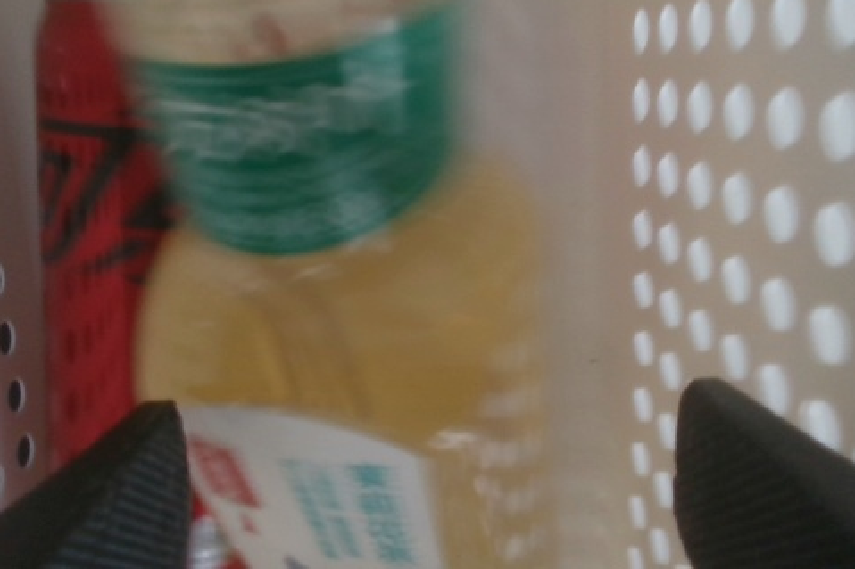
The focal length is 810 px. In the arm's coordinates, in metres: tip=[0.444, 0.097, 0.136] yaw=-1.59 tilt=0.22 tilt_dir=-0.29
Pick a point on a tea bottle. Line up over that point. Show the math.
Tea bottle: pixel (357, 266)
Where the gripper would land: (411, 331)
Error right in the picture ≈ -0.012 m
Error up in the picture ≈ 0.016 m
Picture right, in the arm's axes = (cos(yaw), sin(yaw)) = (cos(-1.59), sin(-1.59)) = (-0.019, -1.000)
Picture up, in the arm's axes = (-sin(yaw), cos(yaw)) = (1.000, -0.019)
Move = error right × picture right + error up × picture up = -0.012 × (-0.019, -1.000) + 0.016 × (1.000, -0.019) = (0.016, 0.012) m
Target = tip + move = (0.444, 0.097) + (0.016, 0.012) = (0.460, 0.109) m
Length of the move = √(0.016² + 0.012²) = 0.02000 m
Already lined up (within 0.02 m)? 0.02000 ≥ 0.02, so no
